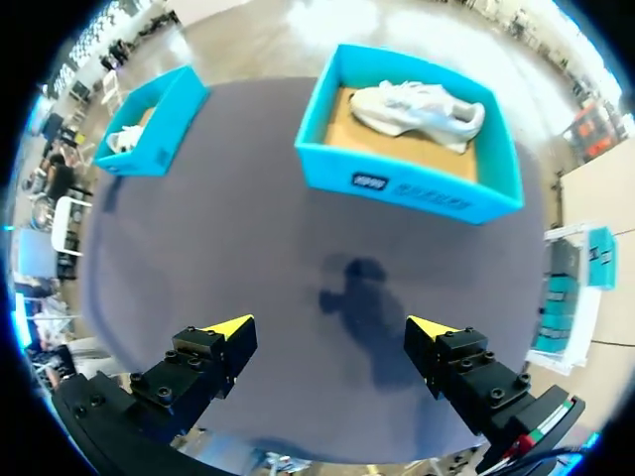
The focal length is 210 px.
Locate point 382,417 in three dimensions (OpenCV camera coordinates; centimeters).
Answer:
(11.1, 37.8, 32.6)

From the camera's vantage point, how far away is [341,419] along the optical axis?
0.326 meters

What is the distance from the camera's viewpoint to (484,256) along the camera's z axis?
1.200 ft

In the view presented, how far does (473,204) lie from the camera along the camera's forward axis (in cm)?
28.6

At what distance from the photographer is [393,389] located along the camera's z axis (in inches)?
13.25

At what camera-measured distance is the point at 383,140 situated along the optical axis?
0.391 m

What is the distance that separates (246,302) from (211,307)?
0.084m

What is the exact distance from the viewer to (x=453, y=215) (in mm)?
359

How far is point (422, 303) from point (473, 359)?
32.7cm

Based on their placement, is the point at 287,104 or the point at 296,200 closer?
the point at 296,200

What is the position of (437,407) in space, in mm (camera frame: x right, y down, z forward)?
(245, 378, 325)

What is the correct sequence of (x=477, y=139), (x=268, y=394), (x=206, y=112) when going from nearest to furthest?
(x=268, y=394) < (x=477, y=139) < (x=206, y=112)

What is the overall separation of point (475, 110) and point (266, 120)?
1.530ft

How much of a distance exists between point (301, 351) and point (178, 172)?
0.510 meters

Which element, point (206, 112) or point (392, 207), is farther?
point (206, 112)

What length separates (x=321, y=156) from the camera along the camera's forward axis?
0.859ft

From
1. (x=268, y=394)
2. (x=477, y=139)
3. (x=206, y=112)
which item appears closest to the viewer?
(x=268, y=394)

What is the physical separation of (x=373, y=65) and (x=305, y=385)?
2.238 ft

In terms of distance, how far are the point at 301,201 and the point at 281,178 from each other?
67 mm

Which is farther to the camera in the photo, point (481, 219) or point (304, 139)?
point (481, 219)

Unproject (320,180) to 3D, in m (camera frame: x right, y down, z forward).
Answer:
(-0.018, -0.108, 0.347)

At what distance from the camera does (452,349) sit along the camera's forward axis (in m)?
0.065

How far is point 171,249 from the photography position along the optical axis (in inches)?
14.83
